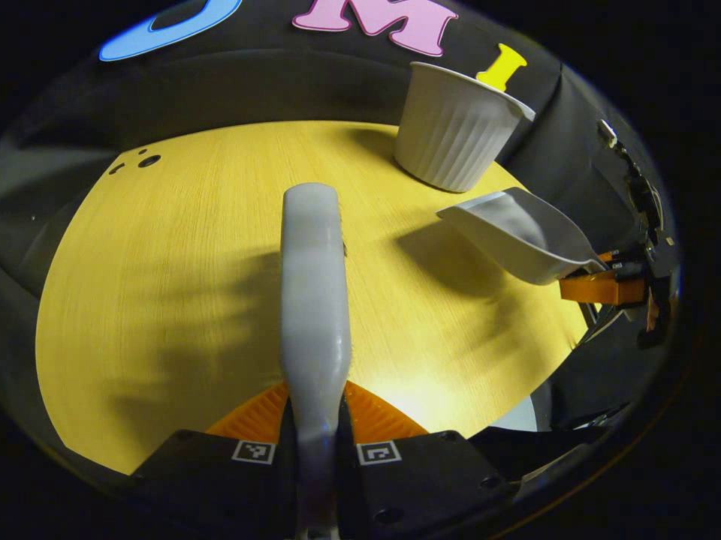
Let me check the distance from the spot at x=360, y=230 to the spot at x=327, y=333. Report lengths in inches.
My estimate is 8 in.
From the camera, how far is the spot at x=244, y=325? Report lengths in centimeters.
Estimated at 19 cm.
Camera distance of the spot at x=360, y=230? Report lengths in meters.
0.30 m from the camera.
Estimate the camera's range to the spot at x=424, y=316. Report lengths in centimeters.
I'd say 25 cm.
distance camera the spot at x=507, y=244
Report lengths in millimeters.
Its depth is about 199 mm.
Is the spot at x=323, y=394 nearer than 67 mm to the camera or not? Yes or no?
No
